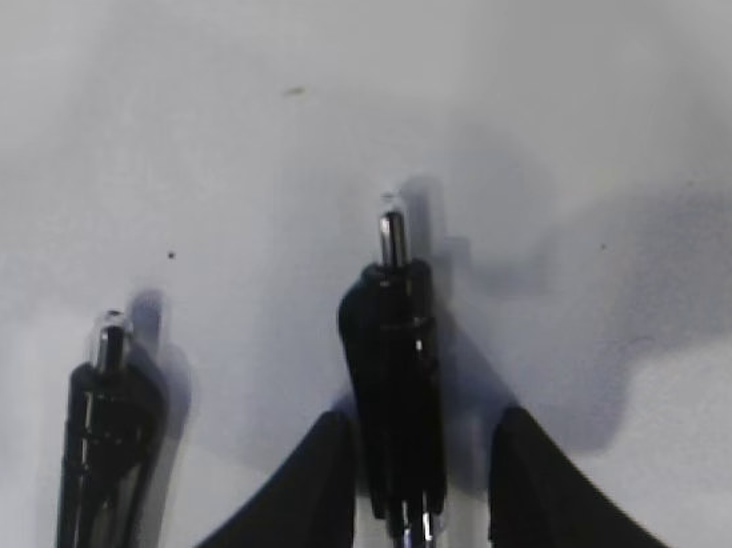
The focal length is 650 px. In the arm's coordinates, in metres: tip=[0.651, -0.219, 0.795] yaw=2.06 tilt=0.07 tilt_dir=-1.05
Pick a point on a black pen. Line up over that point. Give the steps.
Black pen: pixel (403, 439)
Going straight down, the gripper lands at: (419, 429)
Offset right in the picture ≈ -0.002 m
Offset up in the picture ≈ 0.005 m
Picture right, in the arm's axes = (cos(yaw), sin(yaw)) = (cos(2.06), sin(2.06)) = (-0.470, 0.883)
Picture up, in the arm's axes = (-sin(yaw), cos(yaw)) = (-0.883, -0.470)
Move = offset right × picture right + offset up × picture up = -0.002 × (-0.470, 0.883) + 0.005 × (-0.883, -0.470) = (-0.003, -0.004) m
New position = tip + move = (0.651, -0.219) + (-0.003, -0.004) = (0.648, -0.223) m
Distance to move = √((-0.003)² + (-0.004)²) = 0.005 m
Lined up already (within 0.02 m)? 0.005 < 0.02, so yes
